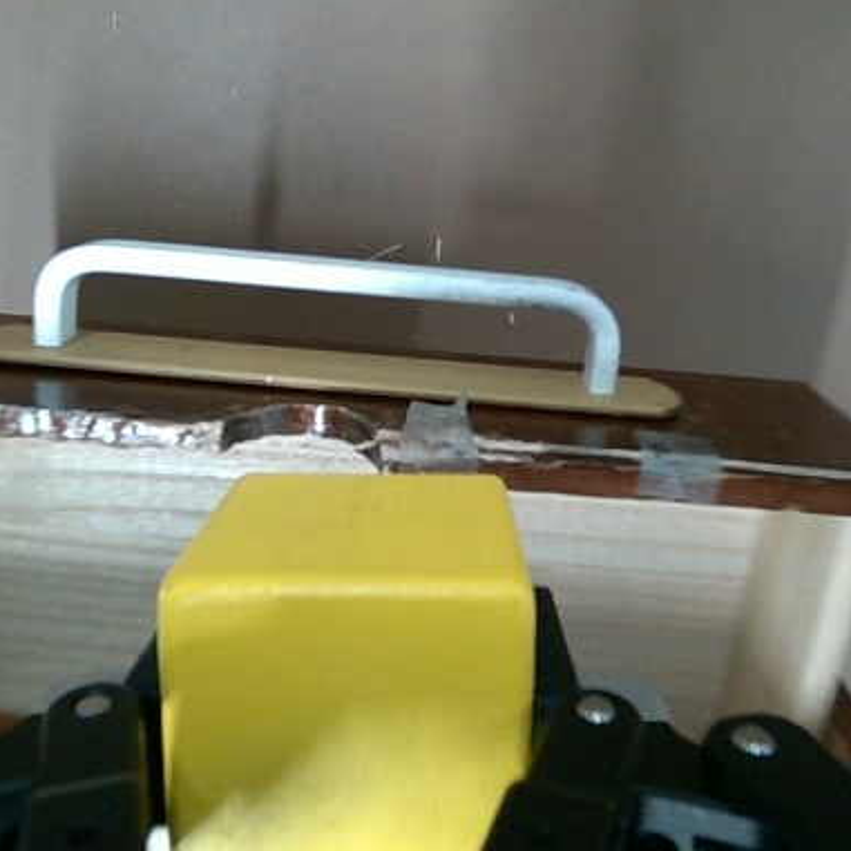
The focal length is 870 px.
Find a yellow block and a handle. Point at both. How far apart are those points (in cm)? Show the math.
Yellow block: at (347, 615), depth ≈ 11.6 cm
Handle: at (103, 257), depth ≈ 24.3 cm
Gap in the image plane ≈ 9.9 cm
Depth gap = 24.3 − 11.6 = 12.7 cm
Straight-line distance = √(gap in the image plane² + depth gap²) = √(9.9² + 12.7²) = 16.1 cm
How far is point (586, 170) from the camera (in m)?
0.386
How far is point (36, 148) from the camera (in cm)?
38.6
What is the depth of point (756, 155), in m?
0.384
